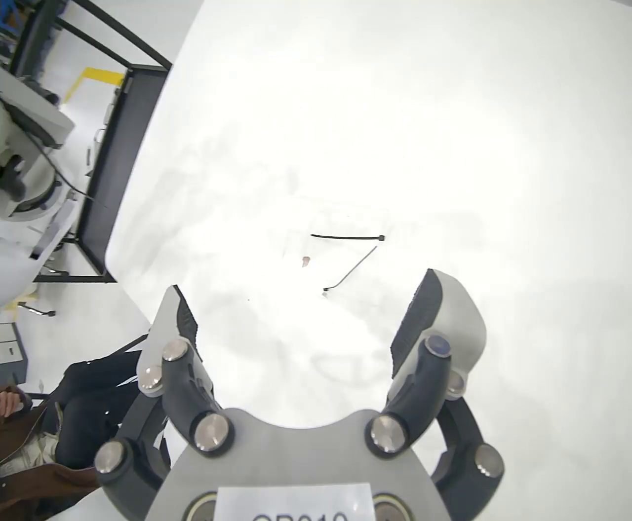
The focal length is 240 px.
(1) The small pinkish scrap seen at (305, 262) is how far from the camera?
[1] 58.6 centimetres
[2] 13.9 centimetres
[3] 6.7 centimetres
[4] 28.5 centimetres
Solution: 4
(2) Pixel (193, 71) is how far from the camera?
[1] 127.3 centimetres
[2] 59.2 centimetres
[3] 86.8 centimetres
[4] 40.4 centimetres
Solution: 4
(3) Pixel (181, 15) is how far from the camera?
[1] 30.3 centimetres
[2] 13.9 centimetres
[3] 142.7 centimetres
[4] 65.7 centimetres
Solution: 3
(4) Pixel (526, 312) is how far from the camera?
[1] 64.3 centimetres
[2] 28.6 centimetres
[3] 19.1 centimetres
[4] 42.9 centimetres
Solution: 3
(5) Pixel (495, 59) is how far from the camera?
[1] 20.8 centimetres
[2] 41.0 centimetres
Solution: 1
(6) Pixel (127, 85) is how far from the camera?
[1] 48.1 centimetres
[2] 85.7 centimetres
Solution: 2
